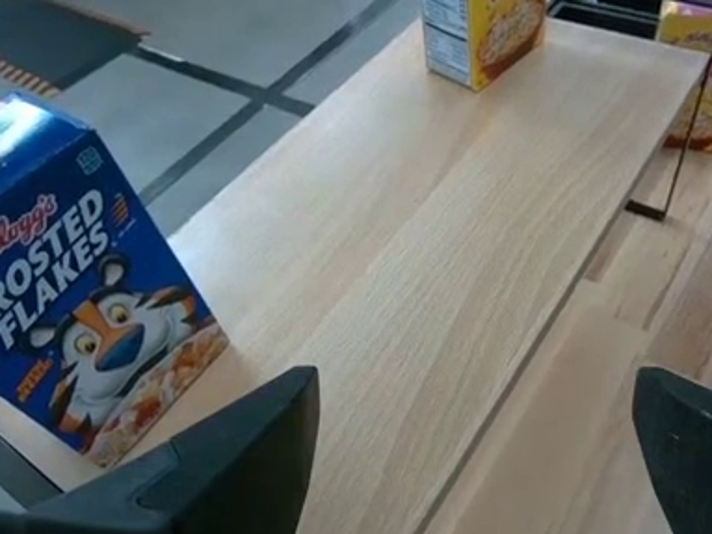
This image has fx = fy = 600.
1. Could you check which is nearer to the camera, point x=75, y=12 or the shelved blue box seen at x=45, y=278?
the shelved blue box seen at x=45, y=278
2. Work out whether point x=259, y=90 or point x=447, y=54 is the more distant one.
point x=259, y=90
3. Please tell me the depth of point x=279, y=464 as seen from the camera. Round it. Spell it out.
three inches
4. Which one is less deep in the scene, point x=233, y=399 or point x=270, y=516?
point x=270, y=516
